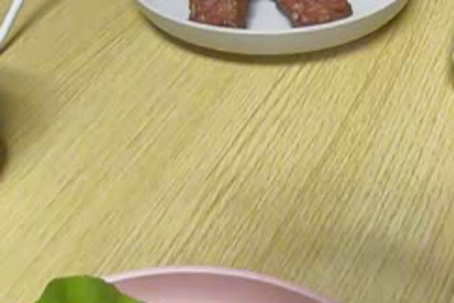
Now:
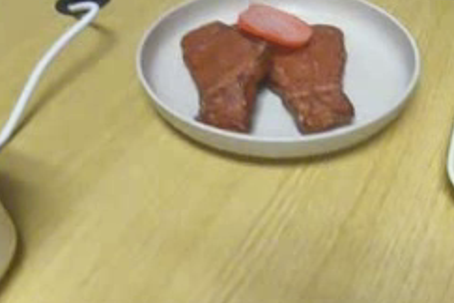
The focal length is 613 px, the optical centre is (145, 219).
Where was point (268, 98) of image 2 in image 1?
[261, 2]
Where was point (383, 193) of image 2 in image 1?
[387, 87]
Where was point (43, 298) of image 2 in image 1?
[27, 204]
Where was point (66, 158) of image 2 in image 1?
[53, 68]
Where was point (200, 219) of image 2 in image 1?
[193, 120]
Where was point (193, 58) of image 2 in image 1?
out of view
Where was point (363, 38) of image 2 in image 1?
out of view
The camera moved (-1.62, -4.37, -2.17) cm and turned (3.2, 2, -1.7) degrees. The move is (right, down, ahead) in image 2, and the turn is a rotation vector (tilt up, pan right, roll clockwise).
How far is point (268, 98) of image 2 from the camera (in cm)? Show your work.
Same point in image 1: (261, 2)
Lens distortion: too large to triangulate
Depth ≈ 41.8 cm
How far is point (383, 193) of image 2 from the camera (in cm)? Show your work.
Same point in image 1: (387, 87)
Lens distortion: too large to triangulate
Depth ≈ 35.0 cm
